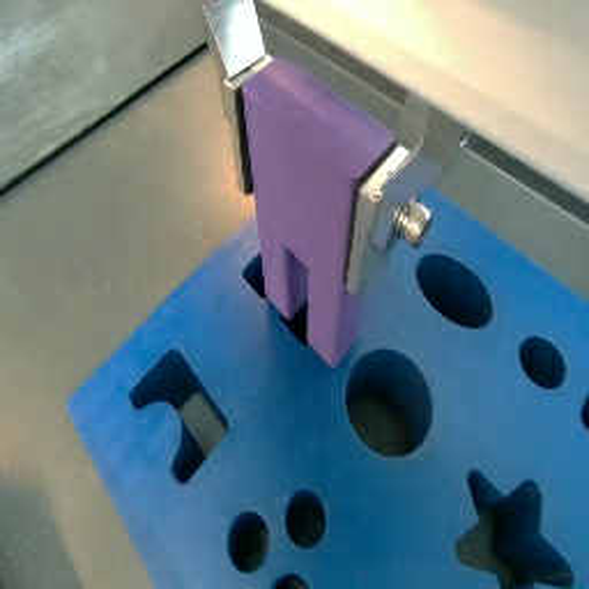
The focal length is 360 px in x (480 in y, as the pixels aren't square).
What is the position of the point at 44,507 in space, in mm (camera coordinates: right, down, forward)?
(-146, 96, 213)

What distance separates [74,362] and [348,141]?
23.4 cm

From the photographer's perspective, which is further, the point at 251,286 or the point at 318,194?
the point at 251,286

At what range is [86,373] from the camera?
24.9 cm

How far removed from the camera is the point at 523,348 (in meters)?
0.195

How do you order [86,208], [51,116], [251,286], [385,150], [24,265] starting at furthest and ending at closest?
[51,116] > [86,208] > [24,265] > [251,286] > [385,150]

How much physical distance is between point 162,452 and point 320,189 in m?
0.124

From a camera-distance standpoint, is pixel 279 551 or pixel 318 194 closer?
pixel 318 194

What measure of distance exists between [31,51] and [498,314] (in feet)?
1.402

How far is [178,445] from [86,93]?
31.5 cm

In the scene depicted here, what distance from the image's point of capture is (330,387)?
0.183 metres

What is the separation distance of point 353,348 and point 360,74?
0.268m

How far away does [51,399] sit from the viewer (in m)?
0.242

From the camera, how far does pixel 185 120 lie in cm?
36.3

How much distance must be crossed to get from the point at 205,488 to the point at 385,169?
0.131m

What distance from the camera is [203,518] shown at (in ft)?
0.526

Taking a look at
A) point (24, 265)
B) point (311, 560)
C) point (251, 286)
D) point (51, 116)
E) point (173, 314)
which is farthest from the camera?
point (51, 116)

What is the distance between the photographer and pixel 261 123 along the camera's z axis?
0.123 metres

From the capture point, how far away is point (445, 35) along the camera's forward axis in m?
0.070

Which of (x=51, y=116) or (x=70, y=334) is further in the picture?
(x=51, y=116)

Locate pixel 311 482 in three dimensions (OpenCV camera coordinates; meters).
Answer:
(0.011, 0.065, 0.165)

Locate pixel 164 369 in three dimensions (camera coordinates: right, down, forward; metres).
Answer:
(-0.069, 0.032, 0.201)

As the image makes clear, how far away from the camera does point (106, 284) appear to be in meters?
0.282
